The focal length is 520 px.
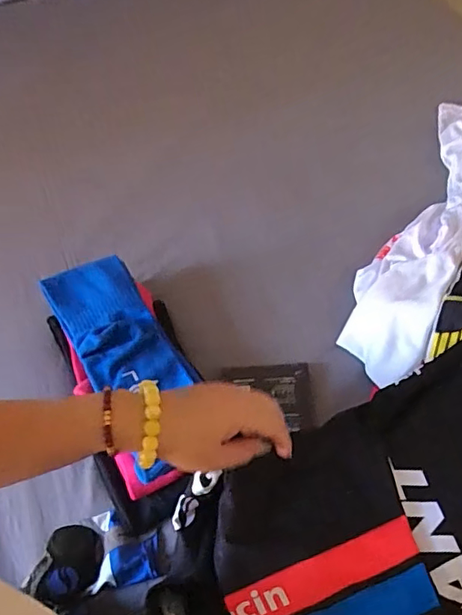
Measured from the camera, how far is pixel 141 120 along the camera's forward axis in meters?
1.534

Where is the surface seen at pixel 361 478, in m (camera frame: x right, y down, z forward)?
(0.133, 0.176, 0.507)

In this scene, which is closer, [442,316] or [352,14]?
[442,316]

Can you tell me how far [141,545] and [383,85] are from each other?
41.31 inches

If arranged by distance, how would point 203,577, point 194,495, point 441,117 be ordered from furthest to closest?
point 441,117 > point 194,495 > point 203,577

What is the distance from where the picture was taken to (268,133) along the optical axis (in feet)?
4.442

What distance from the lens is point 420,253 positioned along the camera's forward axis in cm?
69.0

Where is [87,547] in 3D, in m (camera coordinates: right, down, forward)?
(-0.149, 0.252, 0.521)

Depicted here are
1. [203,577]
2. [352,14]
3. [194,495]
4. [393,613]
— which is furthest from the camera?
[352,14]

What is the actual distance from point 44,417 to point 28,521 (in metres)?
0.230

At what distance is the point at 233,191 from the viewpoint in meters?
1.338

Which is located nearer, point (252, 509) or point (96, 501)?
point (252, 509)

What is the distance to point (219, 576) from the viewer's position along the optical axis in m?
0.450

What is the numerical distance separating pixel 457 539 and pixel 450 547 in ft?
0.033

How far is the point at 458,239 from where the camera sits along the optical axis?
0.679m

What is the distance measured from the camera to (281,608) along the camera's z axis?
0.425 metres

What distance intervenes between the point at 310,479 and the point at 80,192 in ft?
3.836

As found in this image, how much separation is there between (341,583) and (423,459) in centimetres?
15.1

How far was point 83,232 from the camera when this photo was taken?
151.3cm

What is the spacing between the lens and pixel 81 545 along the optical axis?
0.523m

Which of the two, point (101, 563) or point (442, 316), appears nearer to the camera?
point (101, 563)

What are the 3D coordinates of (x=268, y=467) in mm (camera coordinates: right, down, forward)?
(39, 166, 516)

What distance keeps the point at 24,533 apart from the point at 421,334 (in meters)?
0.485
